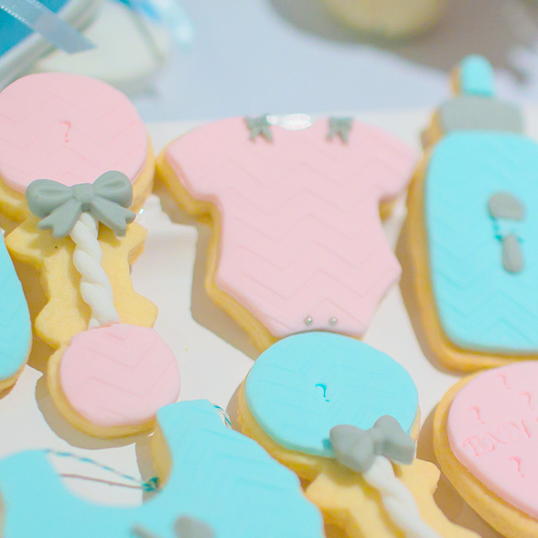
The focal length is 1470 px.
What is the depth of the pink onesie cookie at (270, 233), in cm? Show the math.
Edge pixels: (156, 167), (414, 167)
True size ~ 8.1 cm
Size in the image = 414 - 156 = 258 px
Depth = focal length * true size / size in the image = 1470 * 8.1 / 258 = 46.2 cm
